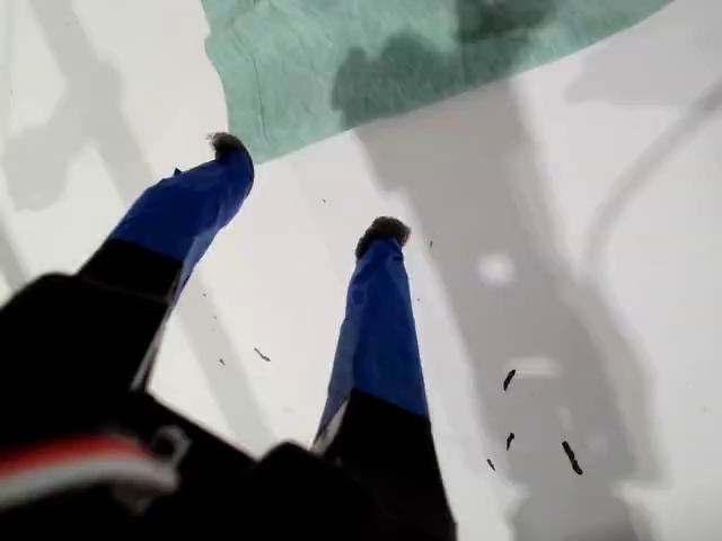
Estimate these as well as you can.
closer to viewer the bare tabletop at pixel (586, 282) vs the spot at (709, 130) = The spot at (709, 130)
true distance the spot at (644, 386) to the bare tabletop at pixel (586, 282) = 4.4 cm
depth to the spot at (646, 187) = 18.3 cm
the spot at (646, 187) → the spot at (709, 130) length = 2.4 cm
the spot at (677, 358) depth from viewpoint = 19.5 cm
